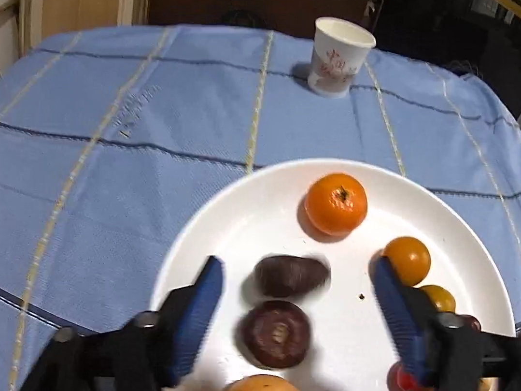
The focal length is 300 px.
Of the tangerine and the paper cup, the larger object in real life is the paper cup.
The vertical direction in the picture that takes the paper cup to the tangerine is down.
To place the tangerine at the white plate at (216, 236), the robot would have to move it horizontally to the left in the image.
